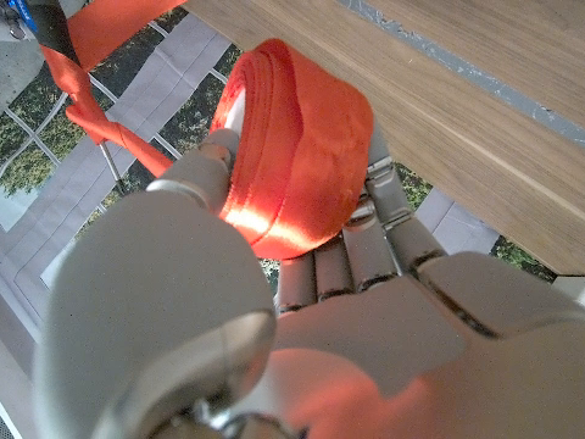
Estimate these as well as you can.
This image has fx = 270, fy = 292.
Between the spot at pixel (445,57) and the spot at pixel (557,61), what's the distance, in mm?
101 mm

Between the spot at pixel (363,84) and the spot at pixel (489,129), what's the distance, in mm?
194 mm

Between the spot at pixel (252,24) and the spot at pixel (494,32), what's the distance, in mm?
433 mm

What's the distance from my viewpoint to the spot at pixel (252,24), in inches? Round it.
21 in

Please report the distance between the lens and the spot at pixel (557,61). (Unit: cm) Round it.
24 cm

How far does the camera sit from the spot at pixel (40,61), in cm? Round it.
75 cm

